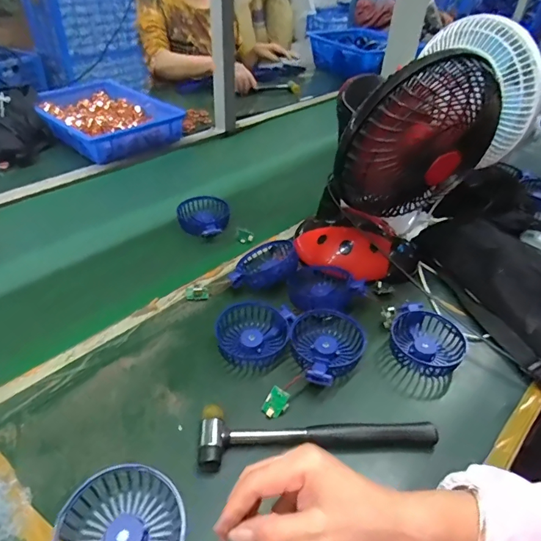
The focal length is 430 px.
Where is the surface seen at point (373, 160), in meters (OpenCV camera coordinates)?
(0.115, -0.122, 0.474)

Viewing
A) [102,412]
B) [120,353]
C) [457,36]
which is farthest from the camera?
[457,36]

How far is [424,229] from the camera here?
697 millimetres

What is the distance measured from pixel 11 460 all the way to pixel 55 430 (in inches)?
1.72

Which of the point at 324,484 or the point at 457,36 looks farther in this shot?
the point at 457,36

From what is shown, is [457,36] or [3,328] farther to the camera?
[3,328]

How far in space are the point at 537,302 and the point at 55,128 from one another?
38.23 inches

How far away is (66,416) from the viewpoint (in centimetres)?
44.8

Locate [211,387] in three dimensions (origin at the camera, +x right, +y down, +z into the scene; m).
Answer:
(-0.071, 0.142, 0.518)

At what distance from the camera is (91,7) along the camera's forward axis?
230.2 cm

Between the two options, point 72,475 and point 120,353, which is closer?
point 72,475

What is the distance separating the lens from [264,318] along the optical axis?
0.56 m

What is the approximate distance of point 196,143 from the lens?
3.289 feet

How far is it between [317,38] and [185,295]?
43.92 inches

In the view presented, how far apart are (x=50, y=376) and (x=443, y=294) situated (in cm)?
52.0

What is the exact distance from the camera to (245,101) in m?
1.26

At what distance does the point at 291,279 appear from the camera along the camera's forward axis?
595 mm

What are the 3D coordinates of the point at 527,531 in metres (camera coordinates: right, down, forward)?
(0.182, 0.185, 0.303)

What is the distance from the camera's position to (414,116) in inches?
17.11

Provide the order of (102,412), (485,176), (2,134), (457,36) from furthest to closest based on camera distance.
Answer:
(2,134)
(485,176)
(457,36)
(102,412)

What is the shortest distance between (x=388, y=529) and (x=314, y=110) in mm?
1043

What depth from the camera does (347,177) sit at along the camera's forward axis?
1.674ft

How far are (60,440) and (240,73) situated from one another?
105.2 cm
